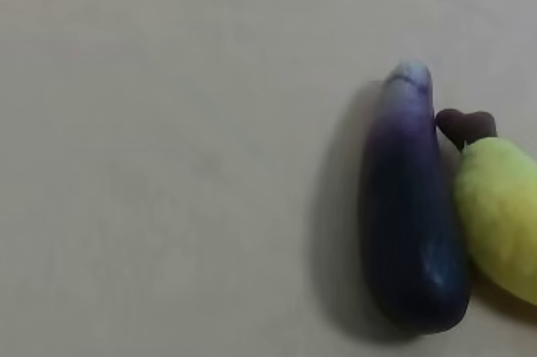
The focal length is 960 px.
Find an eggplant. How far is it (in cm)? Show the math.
Position in the image: (414, 258)
Opposite edges: (358, 210), (451, 191)
Size in pixels = sqrt((451 - 358)^2 + (210 - 191)^2) = 95 px
Physical size ≈ 4.0 cm
Distance from the camera = focal length * physical size / size in pixels = 960 * 4.0 / 95 = 40.4 cm
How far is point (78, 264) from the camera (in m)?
0.433
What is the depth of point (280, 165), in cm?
46.7
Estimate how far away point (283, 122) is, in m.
0.483
